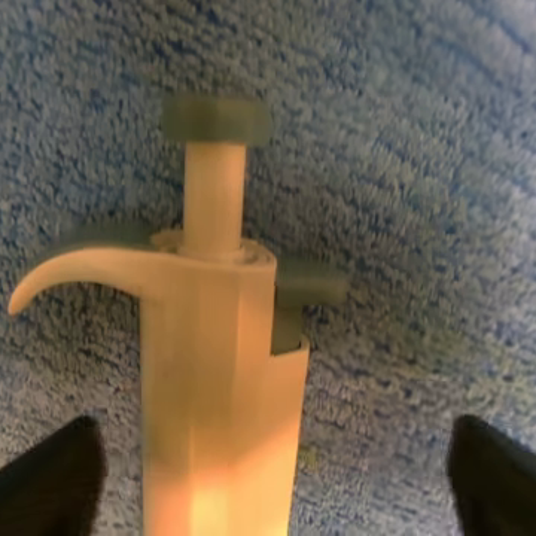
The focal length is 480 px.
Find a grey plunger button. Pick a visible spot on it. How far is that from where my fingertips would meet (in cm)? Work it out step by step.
Where the fingertips would meet: at (265, 448), depth ~ 9.6 cm
Grey plunger button: at (230, 119), depth ~ 8.9 cm
Ahead = object depth - fingertip depth = 8.9 - 9.6 = -0.7 cm
Right of the fingertips ~ -0.7 cm
Down from the fingertips ~ -6.3 cm
Straight-line distance = sqrt(ahead**2 + right**2 + down**2) = sqrt((-0.7)**2 + (-0.7)**2 + (-6.3)**2) = 6.4 cm
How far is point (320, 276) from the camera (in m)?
0.104
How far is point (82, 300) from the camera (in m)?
0.107
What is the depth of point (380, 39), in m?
0.094
